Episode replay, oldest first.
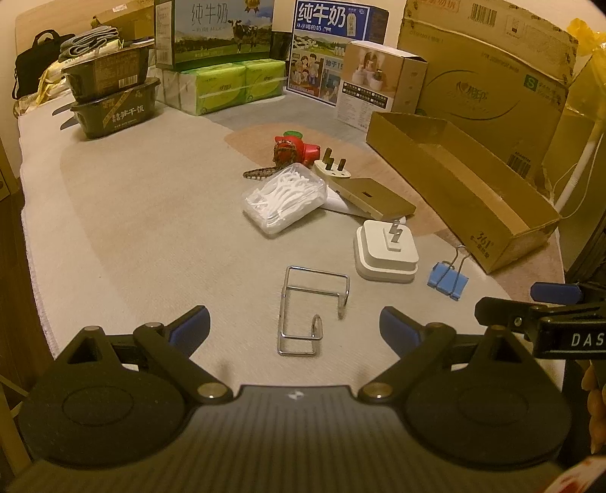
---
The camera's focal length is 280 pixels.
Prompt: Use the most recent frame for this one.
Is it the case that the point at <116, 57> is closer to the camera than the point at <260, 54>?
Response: Yes

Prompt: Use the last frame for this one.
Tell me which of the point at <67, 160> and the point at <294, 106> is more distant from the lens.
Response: The point at <294, 106>

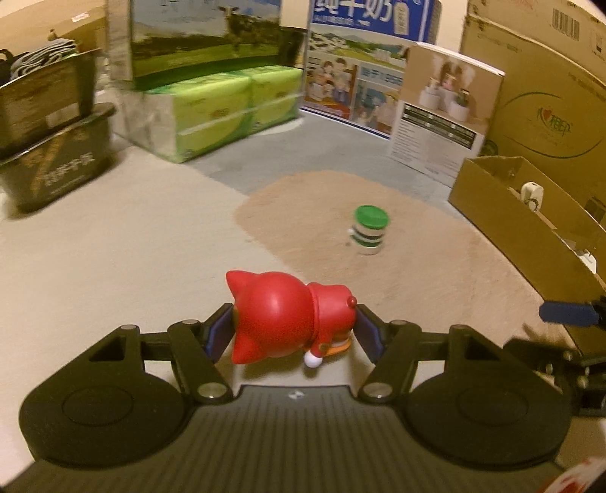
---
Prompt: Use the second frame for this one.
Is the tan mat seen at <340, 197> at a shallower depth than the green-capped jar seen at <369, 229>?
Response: No

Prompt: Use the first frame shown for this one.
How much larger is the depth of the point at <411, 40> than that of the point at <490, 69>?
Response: ~3.3 inches

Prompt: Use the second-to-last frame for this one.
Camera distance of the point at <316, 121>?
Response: ~22.0 inches

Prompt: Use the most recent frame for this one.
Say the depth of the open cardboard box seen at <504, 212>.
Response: ~9.8 inches

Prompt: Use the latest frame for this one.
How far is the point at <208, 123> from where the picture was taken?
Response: ~13.0 inches

